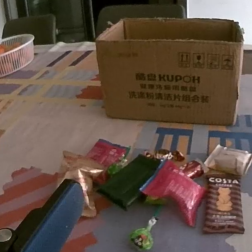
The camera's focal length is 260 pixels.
Estimate the distance between the camera and the green lollipop seen at column 143, row 239. Reply in plain English.
The camera is 25.0cm from the green lollipop seen at column 143, row 239.
Estimate the distance between the camera and the white wrapped cake seen at column 230, row 159. Reply in plain English.
The camera is 31.8cm from the white wrapped cake seen at column 230, row 159.
Estimate the distance between the camera and the brown Costa bar seen at column 224, row 205. Reply in plain English.
The camera is 27.8cm from the brown Costa bar seen at column 224, row 205.
Estimate the distance between the camera and the open cardboard box seen at column 171, row 77. Reply in plain English.
The camera is 39.0cm from the open cardboard box seen at column 171, row 77.
